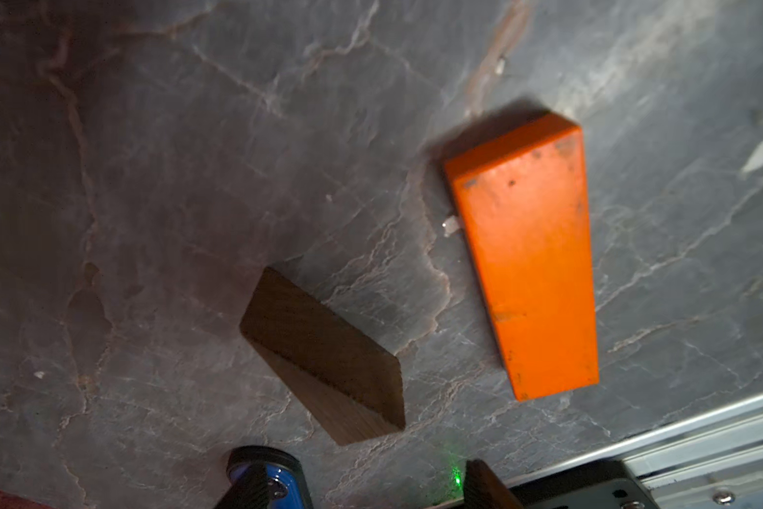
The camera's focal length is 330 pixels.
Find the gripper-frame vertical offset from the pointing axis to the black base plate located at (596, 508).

down 4.3 inches

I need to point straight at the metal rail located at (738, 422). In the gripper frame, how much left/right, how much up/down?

right 6.9 inches, down 1.3 inches

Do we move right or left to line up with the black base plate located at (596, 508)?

right

